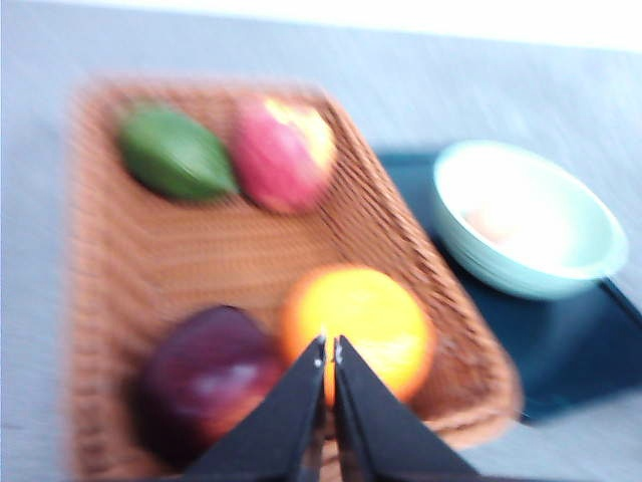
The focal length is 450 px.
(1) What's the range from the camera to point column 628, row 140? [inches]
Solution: It's about 24.3 in away.
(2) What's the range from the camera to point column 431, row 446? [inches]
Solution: It's about 3.0 in away.
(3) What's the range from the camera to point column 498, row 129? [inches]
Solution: It's about 22.4 in away.
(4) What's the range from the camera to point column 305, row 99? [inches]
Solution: It's about 15.1 in away.
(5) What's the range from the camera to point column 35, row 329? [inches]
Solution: It's about 10.3 in away.
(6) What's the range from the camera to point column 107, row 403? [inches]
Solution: It's about 7.0 in away.
